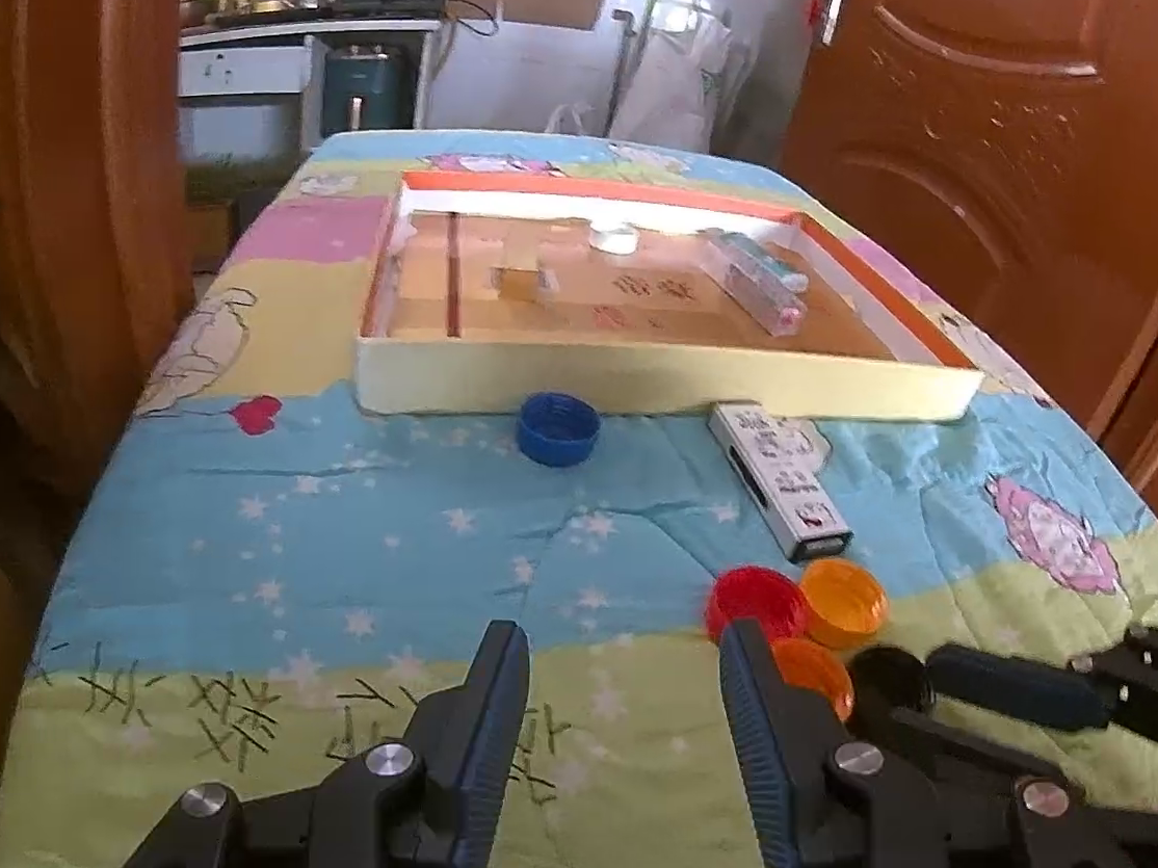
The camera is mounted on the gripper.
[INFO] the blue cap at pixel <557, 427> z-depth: 24.0 centimeters.
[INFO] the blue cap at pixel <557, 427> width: 3.0 centimeters.
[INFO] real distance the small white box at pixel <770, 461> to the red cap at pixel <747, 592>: 6.6 centimeters.
